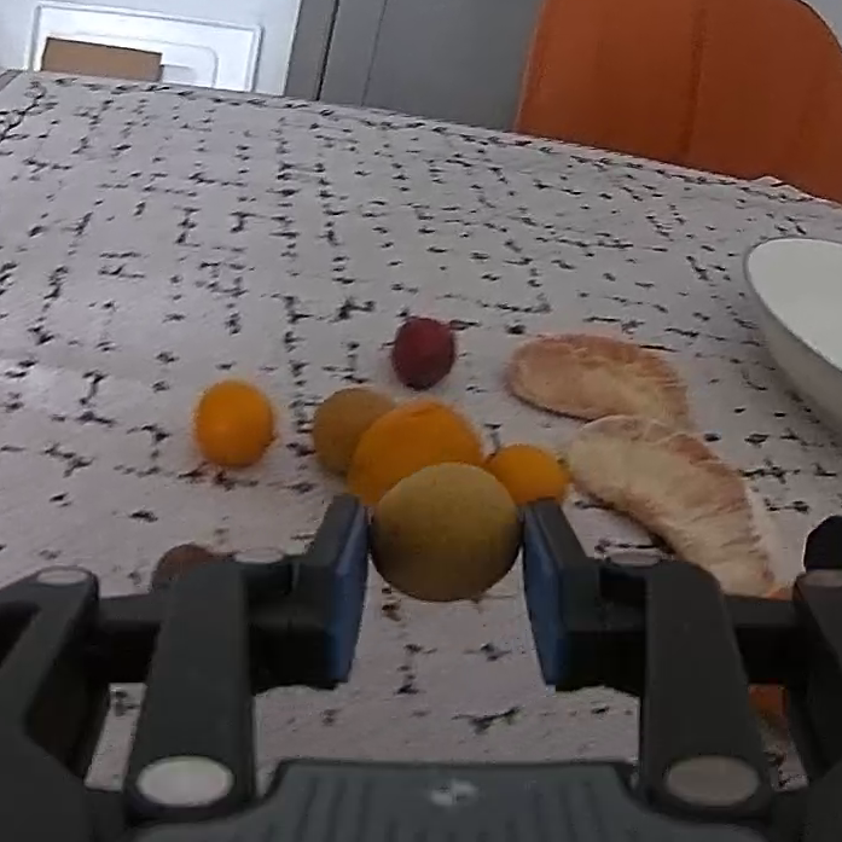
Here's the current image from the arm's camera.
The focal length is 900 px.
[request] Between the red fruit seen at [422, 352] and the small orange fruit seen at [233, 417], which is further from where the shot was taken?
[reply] red fruit
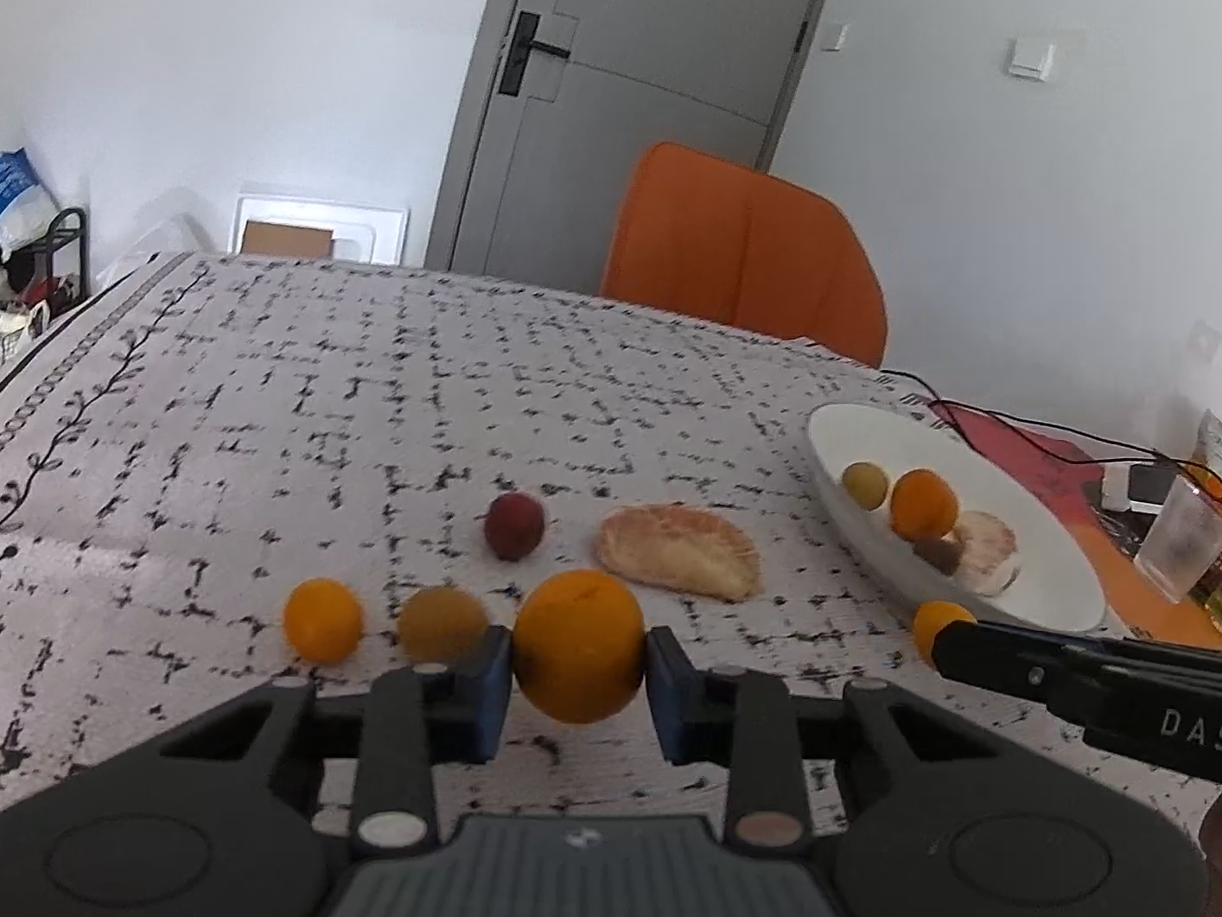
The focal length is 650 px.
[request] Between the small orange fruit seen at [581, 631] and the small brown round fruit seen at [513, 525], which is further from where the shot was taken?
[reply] small brown round fruit
